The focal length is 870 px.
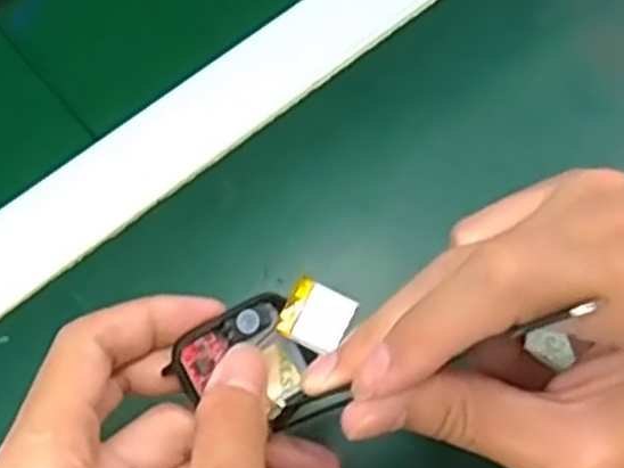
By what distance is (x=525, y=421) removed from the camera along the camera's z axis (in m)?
0.244

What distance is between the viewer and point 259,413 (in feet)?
0.849

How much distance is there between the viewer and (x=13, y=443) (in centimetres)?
22.5

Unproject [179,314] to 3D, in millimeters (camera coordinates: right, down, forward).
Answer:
(-42, 26, 272)

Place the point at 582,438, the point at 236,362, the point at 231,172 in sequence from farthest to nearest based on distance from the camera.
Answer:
the point at 231,172
the point at 236,362
the point at 582,438

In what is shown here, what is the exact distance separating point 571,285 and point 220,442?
0.329ft

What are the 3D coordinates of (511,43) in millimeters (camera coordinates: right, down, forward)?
(91, -87, 403)

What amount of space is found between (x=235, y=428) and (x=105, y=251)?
132mm

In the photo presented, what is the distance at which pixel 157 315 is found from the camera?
0.268 m

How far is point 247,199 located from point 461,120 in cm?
10.3

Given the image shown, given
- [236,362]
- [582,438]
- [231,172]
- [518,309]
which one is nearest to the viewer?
[518,309]

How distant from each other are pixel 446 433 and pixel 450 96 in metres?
0.186

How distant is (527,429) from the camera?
0.243 meters

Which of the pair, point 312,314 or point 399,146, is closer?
point 312,314

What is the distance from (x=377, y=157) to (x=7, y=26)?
0.186m

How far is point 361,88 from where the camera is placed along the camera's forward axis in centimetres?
38.8

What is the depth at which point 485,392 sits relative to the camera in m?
0.247

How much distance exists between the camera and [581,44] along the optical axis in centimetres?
40.6

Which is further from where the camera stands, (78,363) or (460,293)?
(78,363)

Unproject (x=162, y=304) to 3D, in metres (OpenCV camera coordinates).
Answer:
(-0.047, 0.022, 0.270)

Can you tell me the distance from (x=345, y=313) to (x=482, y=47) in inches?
6.96

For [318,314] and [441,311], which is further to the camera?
[318,314]

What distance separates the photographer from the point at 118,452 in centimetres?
26.5
